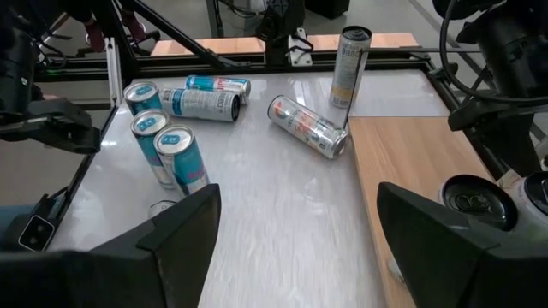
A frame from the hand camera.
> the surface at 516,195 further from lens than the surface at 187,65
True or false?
false
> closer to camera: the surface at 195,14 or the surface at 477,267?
the surface at 477,267
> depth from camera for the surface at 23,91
about 310 mm
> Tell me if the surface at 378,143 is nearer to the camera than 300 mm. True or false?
false
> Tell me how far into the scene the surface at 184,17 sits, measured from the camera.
about 2517 mm
